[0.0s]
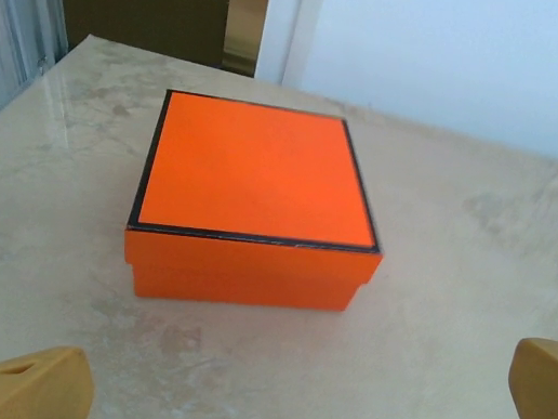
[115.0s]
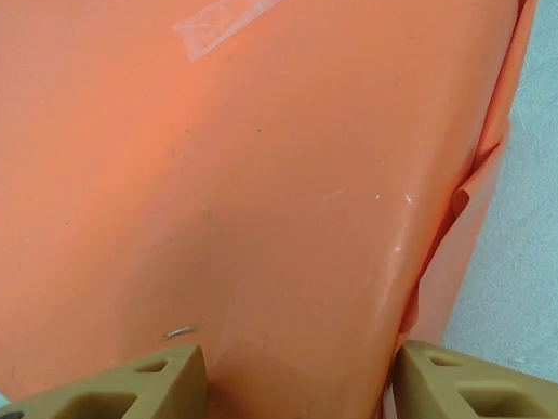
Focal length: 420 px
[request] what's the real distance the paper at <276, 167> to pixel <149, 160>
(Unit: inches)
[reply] 1.6
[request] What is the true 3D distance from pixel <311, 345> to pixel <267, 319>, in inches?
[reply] 0.4
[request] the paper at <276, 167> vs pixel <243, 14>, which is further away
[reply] pixel <243, 14>
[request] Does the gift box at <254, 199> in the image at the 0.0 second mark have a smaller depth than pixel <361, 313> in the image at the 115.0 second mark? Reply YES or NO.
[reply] NO.
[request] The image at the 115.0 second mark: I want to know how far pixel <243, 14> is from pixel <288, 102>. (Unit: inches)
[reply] 1.5
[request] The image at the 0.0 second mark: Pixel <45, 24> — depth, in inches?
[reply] 18.2
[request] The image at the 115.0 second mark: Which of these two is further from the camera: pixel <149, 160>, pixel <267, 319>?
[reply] pixel <149, 160>
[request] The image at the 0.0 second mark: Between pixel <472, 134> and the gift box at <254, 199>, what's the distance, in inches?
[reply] 16.6
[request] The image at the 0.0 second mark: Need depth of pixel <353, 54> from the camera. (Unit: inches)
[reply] 20.5
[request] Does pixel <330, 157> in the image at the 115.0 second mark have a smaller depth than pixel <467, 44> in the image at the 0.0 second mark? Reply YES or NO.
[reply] YES.
